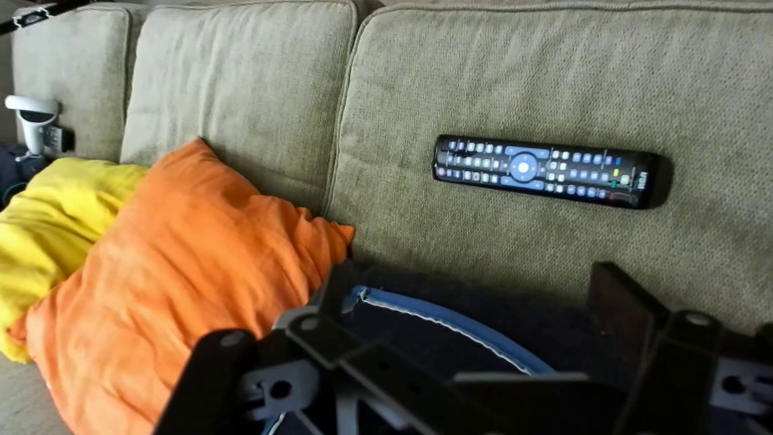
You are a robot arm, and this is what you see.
depth of the RCA remote control at 599,176
Options: 24 centimeters | 16 centimeters | 55 centimeters | 36 centimeters
Answer: 36 centimeters
width of the RCA remote control at 599,176?
Options: 4 centimeters | 2 centimeters
Answer: 4 centimeters
How long is it, the RCA remote control at 599,176?
Options: 5 centimeters | 20 centimeters | 10 centimeters
Answer: 20 centimeters
What's the z-distance of the seat cushion at 596,74 from the camera?
Options: 38 centimeters | 74 centimeters | 280 centimeters | 144 centimeters
Answer: 38 centimeters
